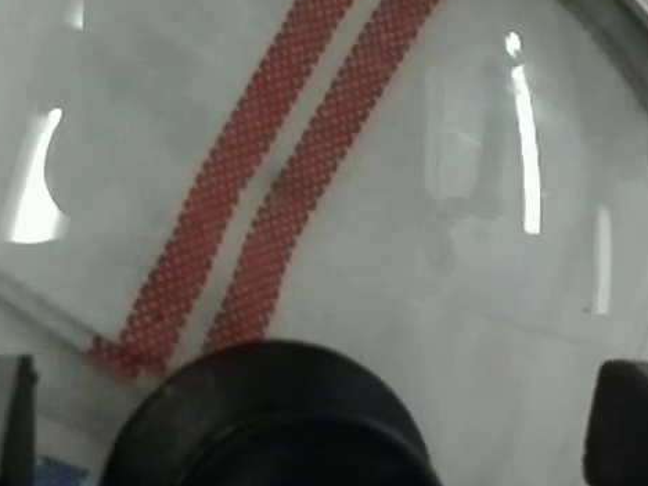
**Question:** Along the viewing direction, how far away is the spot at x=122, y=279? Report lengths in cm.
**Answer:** Approx. 17.1 centimetres

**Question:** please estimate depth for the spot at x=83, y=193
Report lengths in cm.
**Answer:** Approx. 17.0 centimetres

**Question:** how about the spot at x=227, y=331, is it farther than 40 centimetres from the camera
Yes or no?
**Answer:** No

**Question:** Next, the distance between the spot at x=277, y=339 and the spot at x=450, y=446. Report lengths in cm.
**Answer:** Approx. 4.1 centimetres

